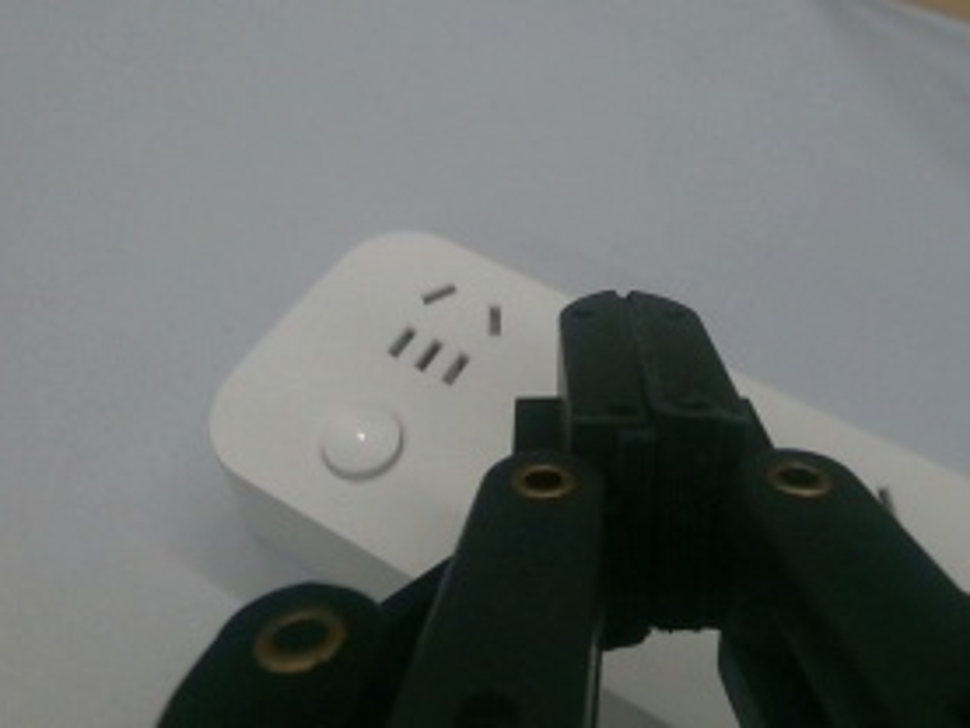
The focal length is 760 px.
**Looking at this photo, what's the depth of the round button at column 362, row 435? No need to be exact.**
The camera is 14 centimetres from the round button at column 362, row 435.

**narrower than 3 centimetres, the round button at column 362, row 435?**
Yes.

